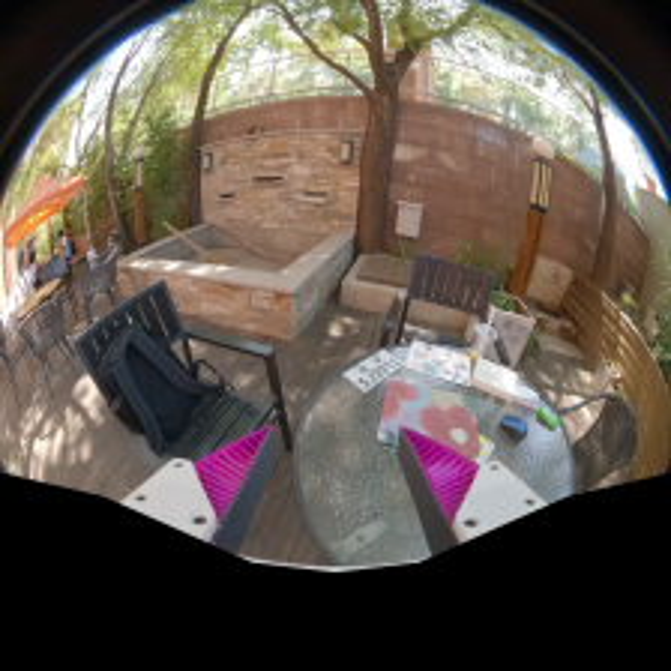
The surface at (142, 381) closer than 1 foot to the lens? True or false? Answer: False
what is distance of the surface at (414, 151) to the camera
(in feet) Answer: Approximately 8.4 feet
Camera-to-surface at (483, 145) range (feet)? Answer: Approximately 7.2 feet
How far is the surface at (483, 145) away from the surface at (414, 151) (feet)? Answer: Approximately 3.1 feet
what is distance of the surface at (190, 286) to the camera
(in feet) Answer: Approximately 6.6 feet
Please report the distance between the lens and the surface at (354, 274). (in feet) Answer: Approximately 8.3 feet
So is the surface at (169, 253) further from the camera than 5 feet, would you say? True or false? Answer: True
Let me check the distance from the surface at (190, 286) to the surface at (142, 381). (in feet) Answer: Approximately 5.1 feet
